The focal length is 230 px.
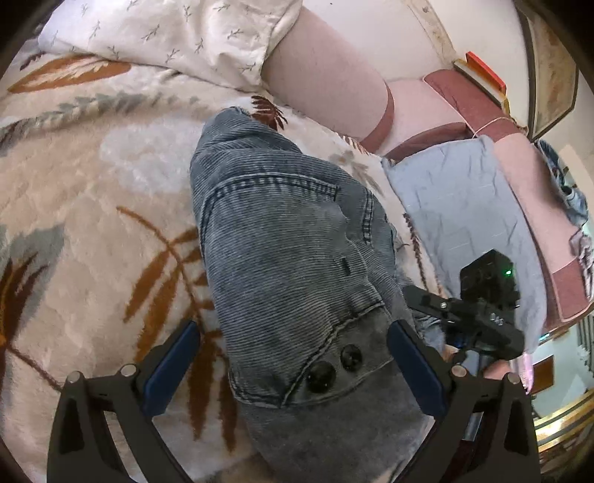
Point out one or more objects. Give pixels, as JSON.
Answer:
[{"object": "leaf-patterned fleece blanket", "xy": [92, 222]}]

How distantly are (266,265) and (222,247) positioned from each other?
0.022 metres

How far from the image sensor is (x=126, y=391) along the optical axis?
4.9 centimetres

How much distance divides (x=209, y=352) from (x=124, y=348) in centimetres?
4.4

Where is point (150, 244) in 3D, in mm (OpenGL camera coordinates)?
(-78, 6, -109)

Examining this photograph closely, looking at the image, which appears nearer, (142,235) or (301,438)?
(301,438)

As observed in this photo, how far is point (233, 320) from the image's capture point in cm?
9.3

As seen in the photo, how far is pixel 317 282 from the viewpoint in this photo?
0.102 m

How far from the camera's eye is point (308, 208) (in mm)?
120

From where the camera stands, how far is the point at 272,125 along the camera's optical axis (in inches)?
9.89

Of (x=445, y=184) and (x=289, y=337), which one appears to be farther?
(x=445, y=184)

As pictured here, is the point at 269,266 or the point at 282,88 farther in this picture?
the point at 282,88

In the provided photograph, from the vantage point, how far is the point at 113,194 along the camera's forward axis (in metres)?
0.100

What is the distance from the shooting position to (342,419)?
3.39 inches

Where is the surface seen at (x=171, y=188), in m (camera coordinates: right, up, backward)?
(-0.080, 0.044, -0.132)

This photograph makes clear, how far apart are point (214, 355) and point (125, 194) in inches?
4.20

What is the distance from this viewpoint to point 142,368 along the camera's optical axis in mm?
63

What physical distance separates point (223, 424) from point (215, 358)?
0.118ft
